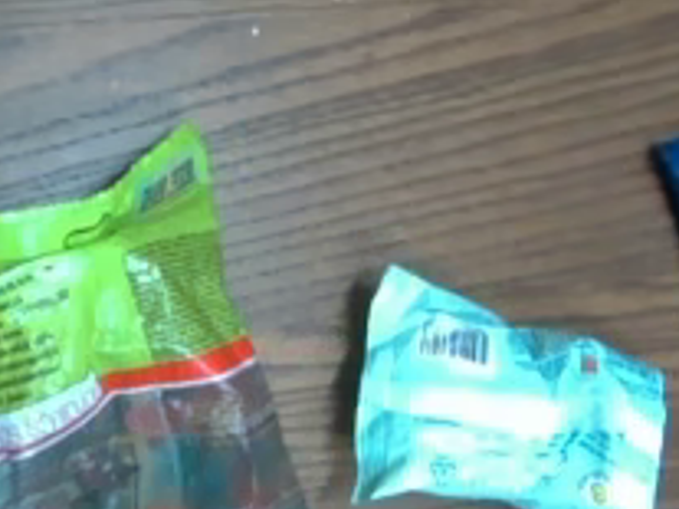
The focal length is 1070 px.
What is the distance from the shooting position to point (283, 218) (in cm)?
41.0

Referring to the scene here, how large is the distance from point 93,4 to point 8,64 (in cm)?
4.1

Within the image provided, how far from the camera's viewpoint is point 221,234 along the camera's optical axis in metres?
0.399

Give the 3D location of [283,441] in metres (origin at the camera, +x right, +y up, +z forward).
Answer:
(-0.021, -0.065, 0.381)

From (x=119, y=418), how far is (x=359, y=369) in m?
0.105

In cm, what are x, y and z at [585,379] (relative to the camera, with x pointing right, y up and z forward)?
(8.2, -4.3, 40.3)

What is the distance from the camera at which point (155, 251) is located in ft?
1.123

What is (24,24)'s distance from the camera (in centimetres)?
37.7

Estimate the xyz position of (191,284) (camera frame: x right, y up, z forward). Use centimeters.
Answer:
(-4.9, -1.0, 35.2)

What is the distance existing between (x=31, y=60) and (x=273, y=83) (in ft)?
0.311

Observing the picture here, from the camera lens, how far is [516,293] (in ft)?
1.464

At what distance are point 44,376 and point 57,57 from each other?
4.96 inches

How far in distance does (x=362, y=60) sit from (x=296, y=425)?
0.474 feet

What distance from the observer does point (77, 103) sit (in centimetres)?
38.2

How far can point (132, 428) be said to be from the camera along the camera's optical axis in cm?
34.8

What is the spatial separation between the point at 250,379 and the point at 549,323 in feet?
0.453

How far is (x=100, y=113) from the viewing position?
1.264ft

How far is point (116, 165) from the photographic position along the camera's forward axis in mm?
385
